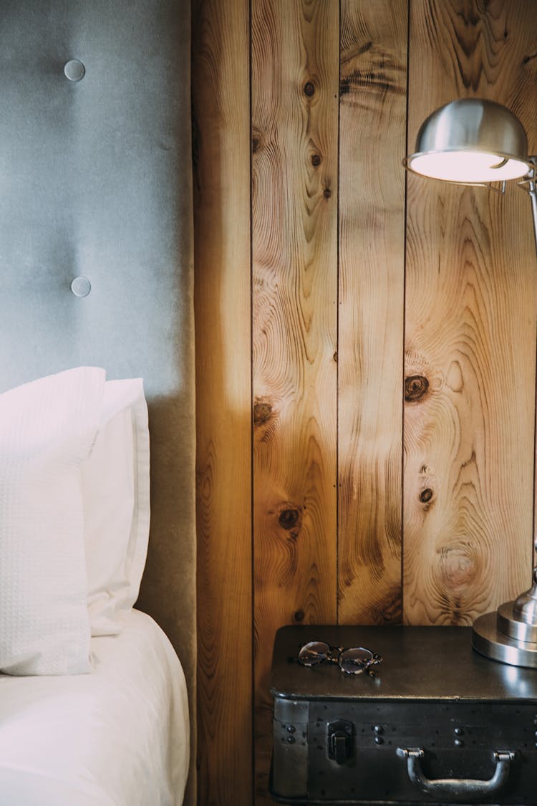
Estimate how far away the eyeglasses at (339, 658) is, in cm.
118.4
